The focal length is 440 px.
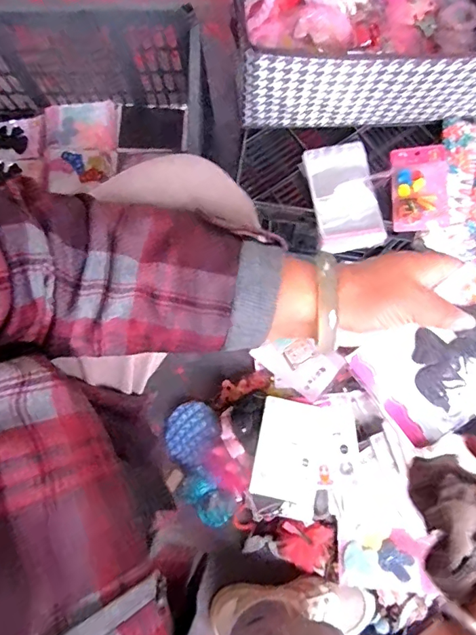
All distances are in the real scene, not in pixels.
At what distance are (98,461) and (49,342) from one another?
0.09 meters

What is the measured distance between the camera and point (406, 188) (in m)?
0.64

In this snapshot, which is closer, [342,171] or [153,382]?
[342,171]

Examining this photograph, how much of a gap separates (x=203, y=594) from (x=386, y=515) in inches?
12.40

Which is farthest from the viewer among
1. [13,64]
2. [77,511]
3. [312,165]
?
[13,64]

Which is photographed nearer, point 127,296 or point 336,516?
point 127,296

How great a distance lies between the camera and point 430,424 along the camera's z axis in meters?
0.34

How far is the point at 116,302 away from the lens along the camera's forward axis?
0.963 ft

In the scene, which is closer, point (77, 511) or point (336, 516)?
point (77, 511)

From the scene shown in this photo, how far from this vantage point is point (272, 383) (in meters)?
0.76

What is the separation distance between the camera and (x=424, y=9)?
24.49 inches

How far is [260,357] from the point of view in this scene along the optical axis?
789 mm

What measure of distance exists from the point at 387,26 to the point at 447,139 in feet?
0.67

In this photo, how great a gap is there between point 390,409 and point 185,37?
25.26 inches

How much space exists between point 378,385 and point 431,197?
0.40 m

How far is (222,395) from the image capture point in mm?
773

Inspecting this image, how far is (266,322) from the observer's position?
298 mm

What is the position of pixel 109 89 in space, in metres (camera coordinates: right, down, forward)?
(-0.246, -0.441, 0.813)

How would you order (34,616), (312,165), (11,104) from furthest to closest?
1. (11,104)
2. (312,165)
3. (34,616)

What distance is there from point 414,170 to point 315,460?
468mm

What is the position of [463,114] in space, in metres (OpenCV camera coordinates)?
(0.357, -0.320, 0.643)

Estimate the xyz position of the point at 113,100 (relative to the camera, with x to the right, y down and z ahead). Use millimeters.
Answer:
(-244, -430, 834)

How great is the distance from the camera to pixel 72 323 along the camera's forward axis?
0.30 m
